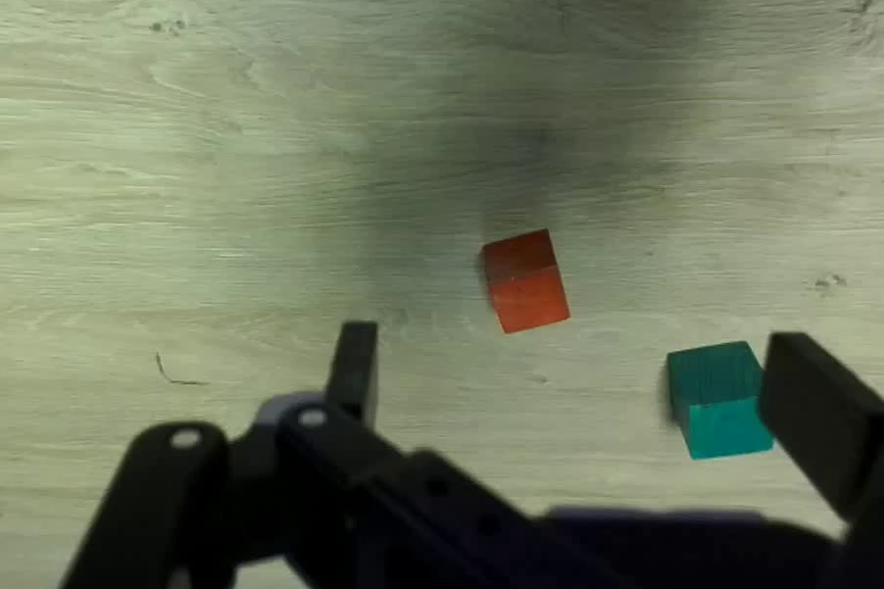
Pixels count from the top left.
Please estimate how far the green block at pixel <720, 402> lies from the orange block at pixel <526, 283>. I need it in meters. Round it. 0.14 m
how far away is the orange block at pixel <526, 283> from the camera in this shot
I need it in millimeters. 414 mm
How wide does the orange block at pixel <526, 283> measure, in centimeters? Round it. 4 cm
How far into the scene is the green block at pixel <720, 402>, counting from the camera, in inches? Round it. 17 in
